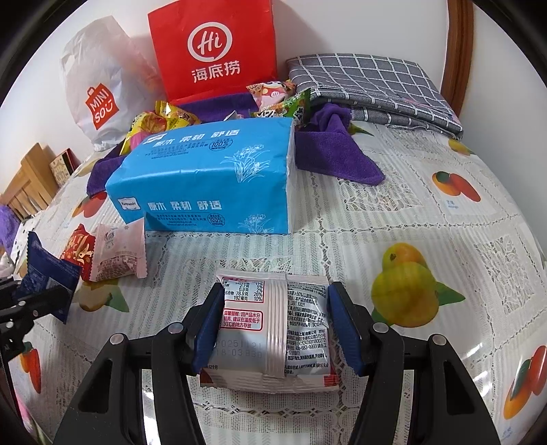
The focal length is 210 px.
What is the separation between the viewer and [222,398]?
84mm

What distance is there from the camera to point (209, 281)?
0.13 meters

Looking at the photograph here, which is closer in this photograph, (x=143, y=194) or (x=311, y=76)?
(x=143, y=194)

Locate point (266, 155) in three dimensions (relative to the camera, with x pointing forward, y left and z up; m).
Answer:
(0.119, 0.007, 0.046)

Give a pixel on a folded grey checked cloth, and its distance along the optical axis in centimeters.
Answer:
[373, 89], 27.6 centimeters

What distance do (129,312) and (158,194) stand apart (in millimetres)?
89

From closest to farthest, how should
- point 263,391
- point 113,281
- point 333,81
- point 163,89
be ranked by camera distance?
point 263,391
point 113,281
point 333,81
point 163,89

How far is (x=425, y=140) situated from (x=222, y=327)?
1.223 ft

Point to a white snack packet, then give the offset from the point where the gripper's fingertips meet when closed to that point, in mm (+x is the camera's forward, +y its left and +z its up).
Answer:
[274, 329], offset (-38, 3, -8)

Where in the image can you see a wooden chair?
(27, 185)

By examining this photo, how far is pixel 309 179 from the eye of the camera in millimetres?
193

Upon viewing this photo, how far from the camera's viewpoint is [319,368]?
85mm

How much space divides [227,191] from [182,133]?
0.269ft

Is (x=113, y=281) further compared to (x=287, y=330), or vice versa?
(x=113, y=281)

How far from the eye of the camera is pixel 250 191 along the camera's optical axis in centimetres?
12.6

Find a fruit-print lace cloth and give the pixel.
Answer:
(427, 223)

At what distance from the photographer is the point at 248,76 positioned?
0.996 ft

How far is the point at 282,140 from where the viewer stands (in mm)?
130

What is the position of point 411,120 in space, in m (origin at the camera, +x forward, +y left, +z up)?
(0.265, -0.223, 0.188)

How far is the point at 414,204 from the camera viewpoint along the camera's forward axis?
0.17 metres

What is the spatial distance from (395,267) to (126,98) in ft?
1.67
